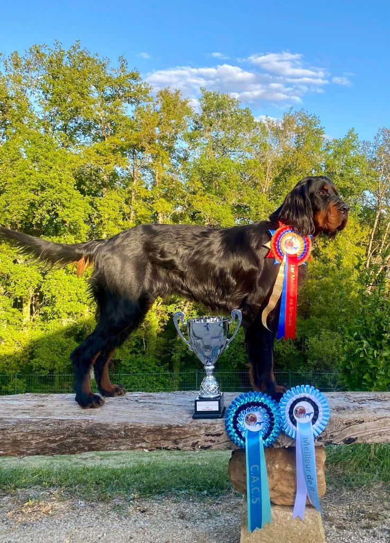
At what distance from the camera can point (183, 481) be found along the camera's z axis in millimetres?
4090

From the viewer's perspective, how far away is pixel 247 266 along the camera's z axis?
3.52 metres

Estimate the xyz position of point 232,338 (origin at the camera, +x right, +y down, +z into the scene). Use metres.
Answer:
(0.25, 0.45, 2.91)

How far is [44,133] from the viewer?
1734 centimetres

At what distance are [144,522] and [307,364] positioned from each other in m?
15.2

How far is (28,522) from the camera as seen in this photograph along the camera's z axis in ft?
11.1

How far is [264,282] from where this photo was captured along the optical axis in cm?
345

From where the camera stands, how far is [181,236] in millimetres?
3668

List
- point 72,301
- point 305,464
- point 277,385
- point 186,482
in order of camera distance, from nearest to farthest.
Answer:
1. point 305,464
2. point 277,385
3. point 186,482
4. point 72,301

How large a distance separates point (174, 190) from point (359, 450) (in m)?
15.6

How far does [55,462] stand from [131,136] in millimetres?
14806

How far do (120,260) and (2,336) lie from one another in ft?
43.4

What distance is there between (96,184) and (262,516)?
17579 millimetres

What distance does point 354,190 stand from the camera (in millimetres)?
22141

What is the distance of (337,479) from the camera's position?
4055 millimetres

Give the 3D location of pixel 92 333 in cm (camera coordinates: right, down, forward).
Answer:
(-81, 49, 338)

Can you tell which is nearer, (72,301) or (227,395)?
(227,395)

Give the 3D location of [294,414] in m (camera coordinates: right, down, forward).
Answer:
(0.58, 0.83, 2.50)

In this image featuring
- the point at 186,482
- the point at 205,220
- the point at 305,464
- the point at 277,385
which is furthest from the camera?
the point at 205,220

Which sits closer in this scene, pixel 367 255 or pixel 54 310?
pixel 54 310

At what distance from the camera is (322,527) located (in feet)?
8.64

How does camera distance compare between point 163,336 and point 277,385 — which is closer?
point 277,385

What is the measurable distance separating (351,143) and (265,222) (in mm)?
21978
